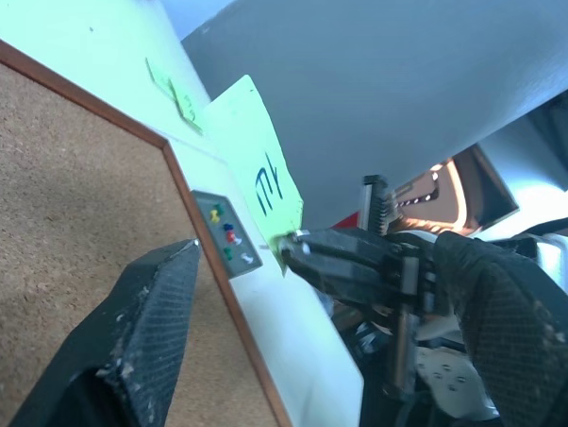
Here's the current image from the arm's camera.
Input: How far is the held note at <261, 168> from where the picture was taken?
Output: The camera is separated from the held note at <261, 168> by 16.6 cm.
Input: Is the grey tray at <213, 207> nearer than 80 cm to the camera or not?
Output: yes
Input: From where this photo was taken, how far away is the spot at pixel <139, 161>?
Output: The spot at pixel <139, 161> is at a depth of 28.5 cm.
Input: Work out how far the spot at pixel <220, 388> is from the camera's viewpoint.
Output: From the lens, the spot at pixel <220, 388> is about 22.2 cm away.
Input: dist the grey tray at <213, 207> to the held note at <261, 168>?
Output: Measured point to point, the grey tray at <213, 207> and the held note at <261, 168> are 23.4 cm apart.
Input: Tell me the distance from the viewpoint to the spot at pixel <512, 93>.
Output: From the viewpoint of this photo, the spot at pixel <512, 93> is 86.9 cm away.
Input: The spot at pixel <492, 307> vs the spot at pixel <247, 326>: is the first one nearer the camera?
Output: yes
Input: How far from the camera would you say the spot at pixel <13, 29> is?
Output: The camera sees the spot at pixel <13, 29> at a depth of 24.1 cm.
